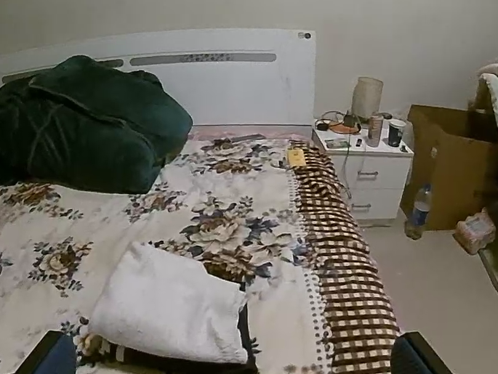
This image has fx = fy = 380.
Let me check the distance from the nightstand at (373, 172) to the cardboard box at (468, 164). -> 1.7 feet
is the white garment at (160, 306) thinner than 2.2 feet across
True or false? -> true
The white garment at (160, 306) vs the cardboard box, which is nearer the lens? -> the white garment
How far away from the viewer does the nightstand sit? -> 5.6 feet
